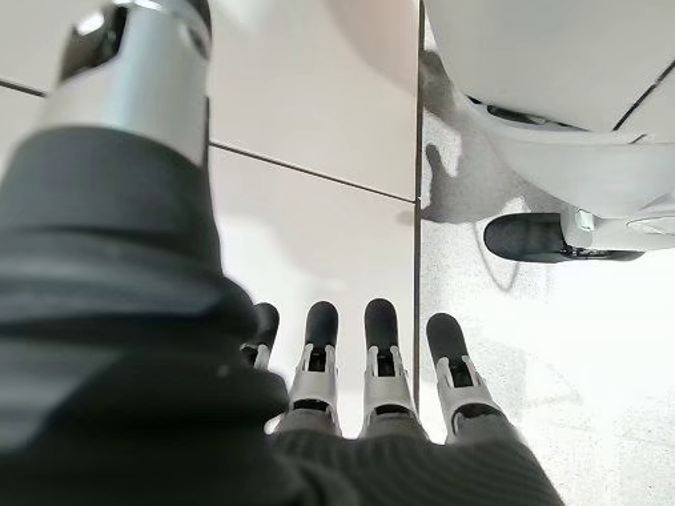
the pale floor at (581, 377) camera distance: 21.8 in
camera range to the spot at (337, 254): 16.2 in
straight-line distance the pale floor at (581, 377) to the spot at (337, 254): 14.8 in
